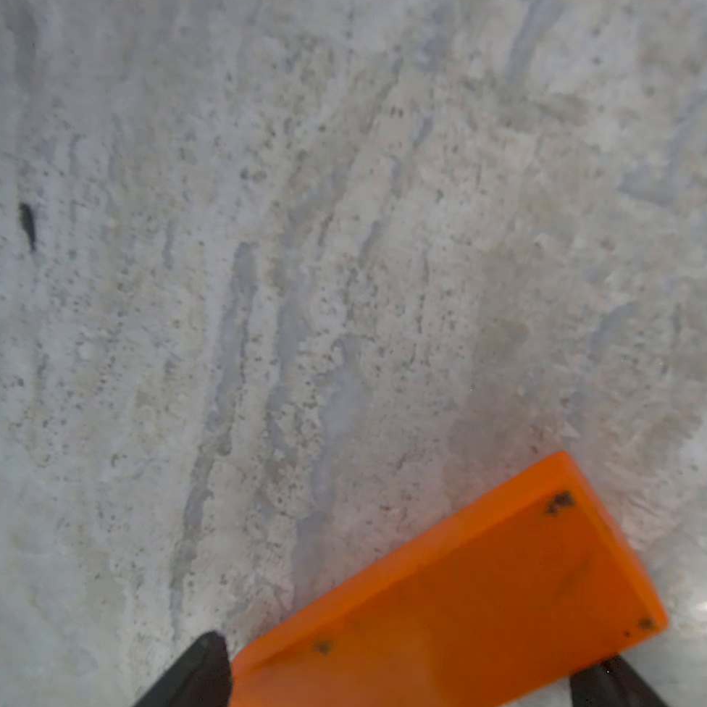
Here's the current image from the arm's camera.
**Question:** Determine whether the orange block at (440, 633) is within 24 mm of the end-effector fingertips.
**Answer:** yes

